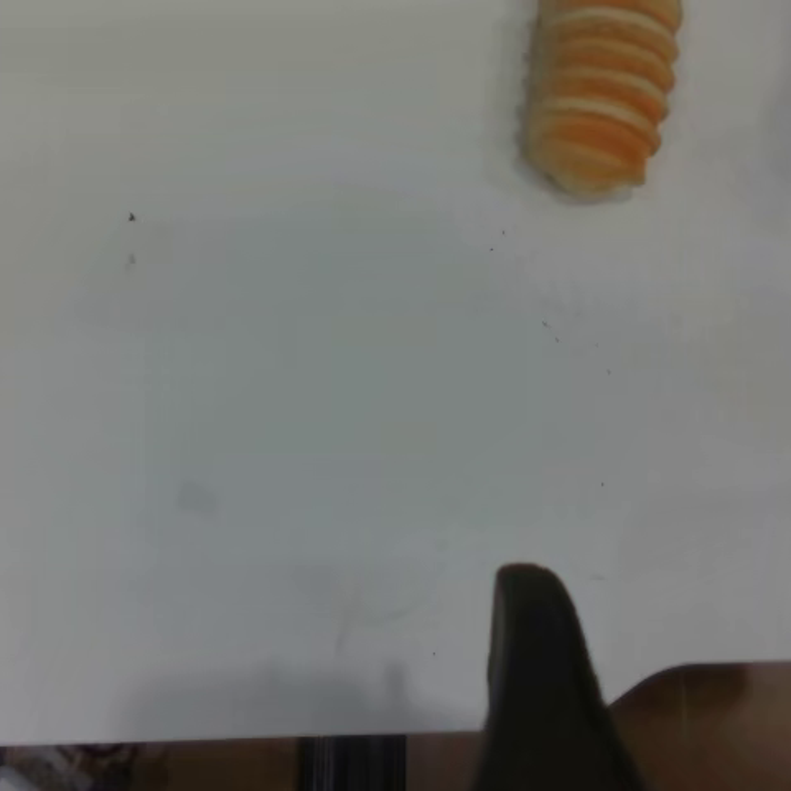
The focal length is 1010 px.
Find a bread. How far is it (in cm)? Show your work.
Location: (603, 91)
Edges: (525, 89), (668, 102)
Size in pixels = √((668 - 525)² + (102 - 89)²) = 144 px
Actual size ≈ 6.5 cm
Distance from the camera = focal length × actual size / size in pixels = 1010 × 6.5 / 144 = 45.6 cm
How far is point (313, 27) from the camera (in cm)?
49.7
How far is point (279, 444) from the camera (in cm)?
44.6
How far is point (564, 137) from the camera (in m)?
0.451
